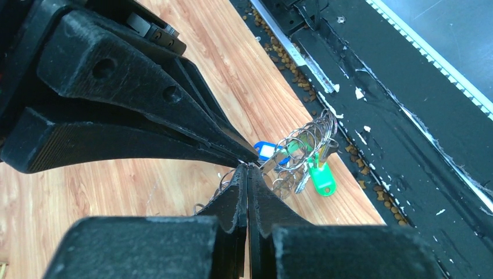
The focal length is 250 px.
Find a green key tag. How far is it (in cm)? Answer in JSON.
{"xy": [327, 181], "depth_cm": 27.0}
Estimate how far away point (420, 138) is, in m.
0.258
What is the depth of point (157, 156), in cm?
12.3
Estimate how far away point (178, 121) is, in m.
0.117
